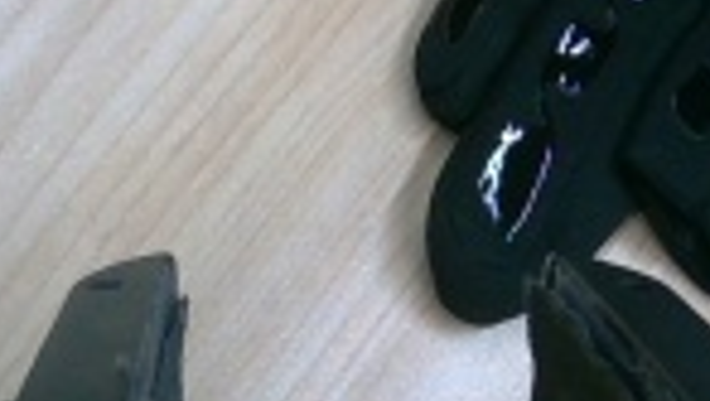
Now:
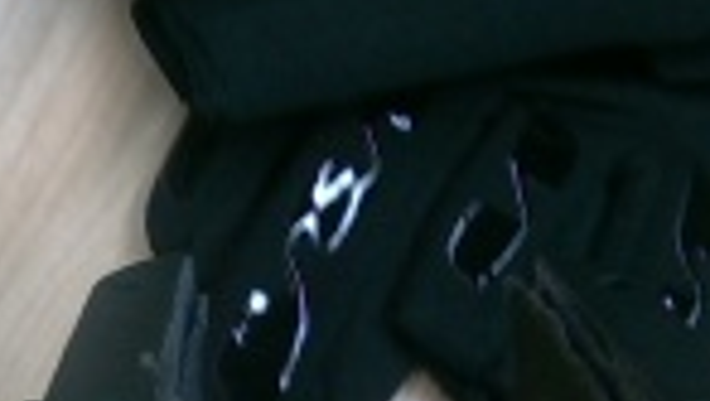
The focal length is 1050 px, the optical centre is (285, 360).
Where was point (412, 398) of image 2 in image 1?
[618, 240]
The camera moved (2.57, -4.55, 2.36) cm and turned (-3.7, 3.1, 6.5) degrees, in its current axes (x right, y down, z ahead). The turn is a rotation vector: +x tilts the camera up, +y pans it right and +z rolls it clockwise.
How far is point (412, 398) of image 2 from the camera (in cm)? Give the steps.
Match in image 1: (618, 240)
Lens distortion: small
Without the rotation = (618, 240) rotated by (3.7, -3.1, -6.5) degrees = (540, 139)
Parallax in y = 139 - 398 = -259 px
Pixels from centre = 139 - 360 = -221 px
Depth = (focal length * move down - pixels from centre * move ahead) / parallax = (1050 * (-4.55) - (-221) * 2.36) / (-259) = (-4777.5 - (-521.56)) / (-259) = -4255.94 / (-259) = 16.4 cm
